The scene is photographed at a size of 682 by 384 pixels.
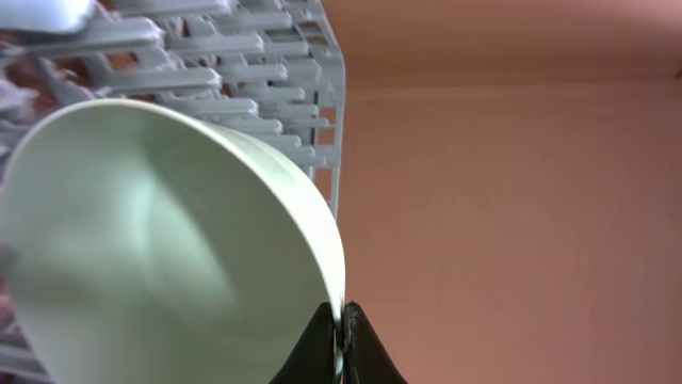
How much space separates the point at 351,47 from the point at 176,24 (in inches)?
12.17

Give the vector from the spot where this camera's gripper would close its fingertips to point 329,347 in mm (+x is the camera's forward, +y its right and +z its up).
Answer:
(-26, -1, 4)

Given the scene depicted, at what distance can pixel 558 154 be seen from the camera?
625 mm

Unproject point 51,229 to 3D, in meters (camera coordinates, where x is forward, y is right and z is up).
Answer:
(0.119, -0.099, -0.013)

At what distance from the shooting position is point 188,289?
5.78 inches

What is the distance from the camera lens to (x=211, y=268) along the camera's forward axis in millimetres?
147

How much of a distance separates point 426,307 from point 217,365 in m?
0.57

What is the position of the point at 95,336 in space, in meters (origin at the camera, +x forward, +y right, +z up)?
(0.126, -0.090, -0.054)

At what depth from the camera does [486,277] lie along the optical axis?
631mm

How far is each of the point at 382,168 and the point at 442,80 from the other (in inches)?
7.80

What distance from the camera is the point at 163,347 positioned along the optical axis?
13.7 cm

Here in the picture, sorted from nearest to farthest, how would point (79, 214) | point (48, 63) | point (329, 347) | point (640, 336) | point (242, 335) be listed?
point (329, 347)
point (79, 214)
point (242, 335)
point (48, 63)
point (640, 336)

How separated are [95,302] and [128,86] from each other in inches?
6.12

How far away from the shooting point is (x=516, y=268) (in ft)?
2.04

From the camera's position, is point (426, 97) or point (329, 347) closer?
point (329, 347)

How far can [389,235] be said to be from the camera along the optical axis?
2.183 feet

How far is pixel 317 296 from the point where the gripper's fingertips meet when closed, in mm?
38

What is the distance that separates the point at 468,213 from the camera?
2.113 feet

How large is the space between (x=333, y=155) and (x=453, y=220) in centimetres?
27.8

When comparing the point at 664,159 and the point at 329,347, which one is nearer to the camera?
the point at 329,347

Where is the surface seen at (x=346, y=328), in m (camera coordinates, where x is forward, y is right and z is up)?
(0.076, 0.002, -0.030)

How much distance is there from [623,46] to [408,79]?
32.9 cm

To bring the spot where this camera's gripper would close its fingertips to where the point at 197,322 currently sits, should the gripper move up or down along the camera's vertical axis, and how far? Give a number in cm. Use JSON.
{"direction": "down", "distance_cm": 2.1}

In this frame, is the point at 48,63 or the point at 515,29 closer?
the point at 48,63

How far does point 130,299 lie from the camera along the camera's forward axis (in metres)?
0.14

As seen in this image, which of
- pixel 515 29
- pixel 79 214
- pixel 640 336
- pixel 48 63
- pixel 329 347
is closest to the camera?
pixel 329 347

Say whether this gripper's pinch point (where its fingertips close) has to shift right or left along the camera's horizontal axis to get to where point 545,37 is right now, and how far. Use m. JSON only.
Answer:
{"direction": "right", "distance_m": 0.306}
